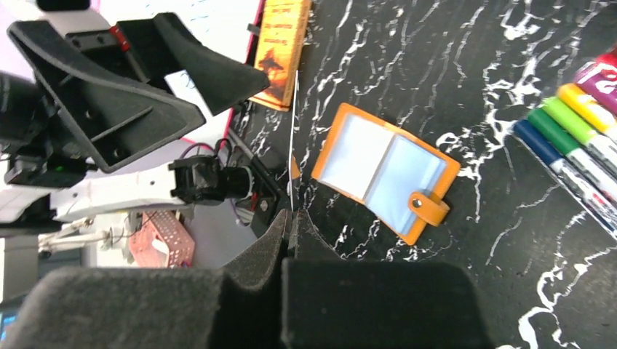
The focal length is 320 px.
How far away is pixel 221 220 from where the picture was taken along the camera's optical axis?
29.56 inches

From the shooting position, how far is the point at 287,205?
53.8cm

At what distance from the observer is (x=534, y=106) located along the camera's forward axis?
0.257 metres

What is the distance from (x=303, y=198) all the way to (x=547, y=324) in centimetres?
33.0

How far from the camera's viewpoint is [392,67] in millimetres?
368

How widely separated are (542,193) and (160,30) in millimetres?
355

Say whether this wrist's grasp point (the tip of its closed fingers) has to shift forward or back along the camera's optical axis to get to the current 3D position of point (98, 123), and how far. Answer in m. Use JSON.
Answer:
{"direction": "forward", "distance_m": 0.060}

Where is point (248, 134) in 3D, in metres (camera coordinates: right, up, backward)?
(-0.124, 0.089, -0.646)

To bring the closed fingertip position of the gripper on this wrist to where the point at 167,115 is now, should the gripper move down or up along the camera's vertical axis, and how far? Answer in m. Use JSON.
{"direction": "up", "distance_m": 0.056}

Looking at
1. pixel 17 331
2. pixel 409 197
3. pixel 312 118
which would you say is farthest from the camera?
pixel 312 118

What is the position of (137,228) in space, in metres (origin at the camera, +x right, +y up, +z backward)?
(-0.557, -0.166, -1.019)

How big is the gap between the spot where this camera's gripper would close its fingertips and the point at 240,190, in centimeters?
45.4

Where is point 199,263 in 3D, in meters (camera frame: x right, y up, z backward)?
(-0.301, -0.236, -0.865)

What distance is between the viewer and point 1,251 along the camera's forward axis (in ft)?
2.678

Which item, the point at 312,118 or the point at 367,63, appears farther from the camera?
the point at 312,118

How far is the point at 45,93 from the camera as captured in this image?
0.253 metres

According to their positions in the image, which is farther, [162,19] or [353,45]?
[353,45]

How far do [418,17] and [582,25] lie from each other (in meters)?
0.151

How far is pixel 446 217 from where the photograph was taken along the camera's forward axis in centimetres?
31.6

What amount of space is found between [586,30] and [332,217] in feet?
1.052

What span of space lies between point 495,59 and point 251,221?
49.1 centimetres

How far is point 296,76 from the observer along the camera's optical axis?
0.516 m

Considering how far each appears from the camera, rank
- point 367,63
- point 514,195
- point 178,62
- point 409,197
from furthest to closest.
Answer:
1. point 367,63
2. point 409,197
3. point 178,62
4. point 514,195

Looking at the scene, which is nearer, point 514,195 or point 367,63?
point 514,195

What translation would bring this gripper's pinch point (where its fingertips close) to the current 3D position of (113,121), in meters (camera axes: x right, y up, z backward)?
(-0.123, 0.056, -0.060)

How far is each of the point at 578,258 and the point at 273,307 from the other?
0.280 m

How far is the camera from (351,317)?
30 mm
